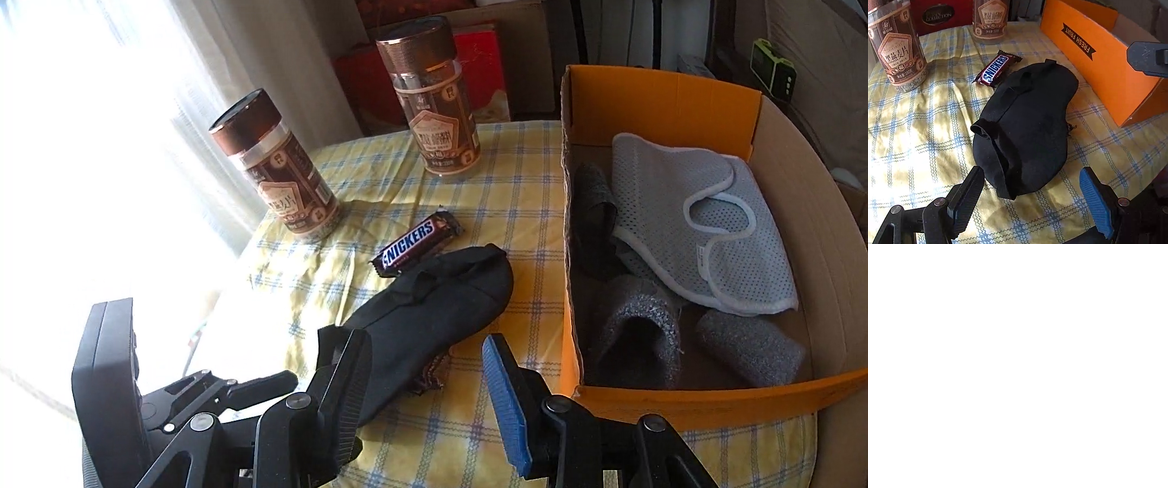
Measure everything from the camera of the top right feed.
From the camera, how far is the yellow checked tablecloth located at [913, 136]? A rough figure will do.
Looks like 15 centimetres.
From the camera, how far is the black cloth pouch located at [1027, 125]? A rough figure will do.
Looks like 15 centimetres.
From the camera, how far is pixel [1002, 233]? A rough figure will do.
Looks like 11 centimetres.
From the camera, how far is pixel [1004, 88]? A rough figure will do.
Looks like 19 centimetres.
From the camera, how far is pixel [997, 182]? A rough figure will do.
Looks like 12 centimetres.
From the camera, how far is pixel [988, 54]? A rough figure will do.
Looks like 25 centimetres.
